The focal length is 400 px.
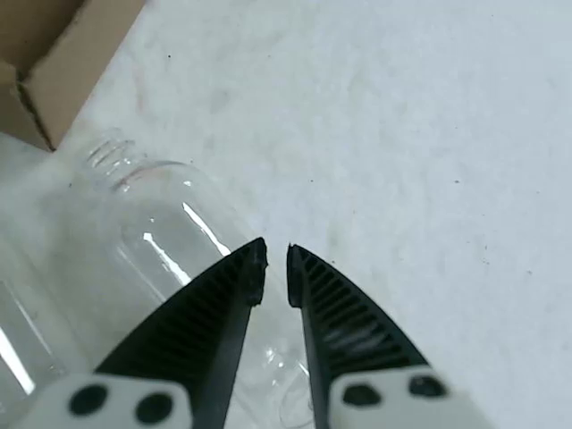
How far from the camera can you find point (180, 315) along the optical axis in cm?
10.1

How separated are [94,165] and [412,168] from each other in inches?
5.82

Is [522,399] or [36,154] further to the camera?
[522,399]

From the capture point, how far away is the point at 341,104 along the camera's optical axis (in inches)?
7.84

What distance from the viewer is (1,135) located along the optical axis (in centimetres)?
14.7

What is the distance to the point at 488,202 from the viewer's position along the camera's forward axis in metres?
0.222

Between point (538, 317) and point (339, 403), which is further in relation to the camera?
point (538, 317)

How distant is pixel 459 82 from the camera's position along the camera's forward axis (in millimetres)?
229

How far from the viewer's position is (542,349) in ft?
0.711

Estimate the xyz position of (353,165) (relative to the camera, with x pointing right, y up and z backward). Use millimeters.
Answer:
(28, 24, -196)

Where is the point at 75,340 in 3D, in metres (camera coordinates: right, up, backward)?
(-0.077, -0.044, -0.142)

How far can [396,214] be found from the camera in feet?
0.656

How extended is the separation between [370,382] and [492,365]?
0.514 feet

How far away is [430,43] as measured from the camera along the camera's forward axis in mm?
226

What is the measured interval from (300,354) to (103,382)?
4.09 inches

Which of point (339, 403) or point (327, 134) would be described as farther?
point (327, 134)

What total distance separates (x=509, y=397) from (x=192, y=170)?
0.626 feet

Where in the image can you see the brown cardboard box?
(54,54)
